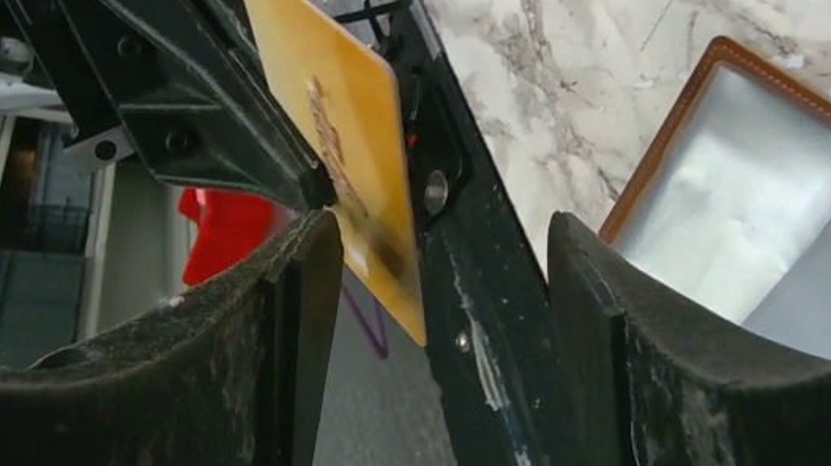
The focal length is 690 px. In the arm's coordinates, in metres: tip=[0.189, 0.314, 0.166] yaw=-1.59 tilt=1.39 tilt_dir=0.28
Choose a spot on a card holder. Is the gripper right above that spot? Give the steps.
Card holder: at (784, 214)
Spot straight below the gripper: (442, 222)
Offset right in the picture ≈ -0.016 m, ignoring height (the point only appears right of the landing spot because of the viewpoint)
Offset up in the picture ≈ 0.024 m
Picture right, in the arm's axes = (cos(yaw), sin(yaw)) = (cos(-1.59), sin(-1.59)) = (-0.019, -1.000)
Picture up, in the arm's axes = (-sin(yaw), cos(yaw)) = (1.000, -0.019)
Move = offset right × picture right + offset up × picture up = -0.016 × (-0.019, -1.000) + 0.024 × (1.000, -0.019) = (0.024, 0.016) m
Target = tip + move = (0.189, 0.314) + (0.024, 0.016) = (0.213, 0.330) m
Distance to move = √(0.024² + 0.016²) = 0.029 m
Lined up (within 0.02 m)? 0.029 ≥ 0.02, so no
